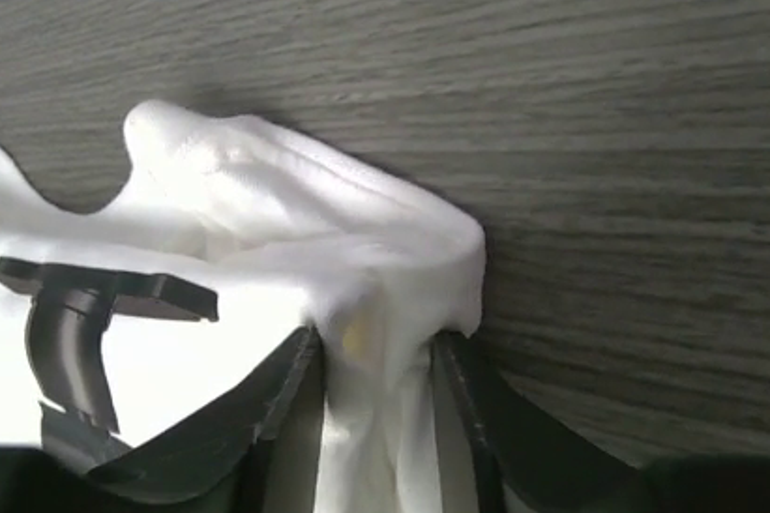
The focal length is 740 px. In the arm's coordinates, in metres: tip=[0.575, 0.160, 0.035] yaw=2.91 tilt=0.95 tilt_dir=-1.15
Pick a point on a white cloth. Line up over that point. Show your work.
White cloth: at (244, 208)
Where the gripper would land: (376, 344)
Offset right in the picture: about -0.042 m
Offset up in the picture: about 0.024 m
Picture right, in the arm's axes = (cos(yaw), sin(yaw)) = (cos(2.91), sin(2.91)) = (-0.973, 0.230)
Picture up, in the arm's axes = (-sin(yaw), cos(yaw)) = (-0.230, -0.973)
Move = offset right * picture right + offset up * picture up = -0.042 * (-0.973, 0.230) + 0.024 * (-0.230, -0.973) = (0.035, -0.033) m
Goal = tip + move = (0.575, 0.160) + (0.035, -0.033) = (0.610, 0.127) m
Distance to move = sqrt(0.035^2 + (-0.033)^2) = 0.048 m
Lined up before moving (within 0.02 m)? 0.048 >= 0.02, so no
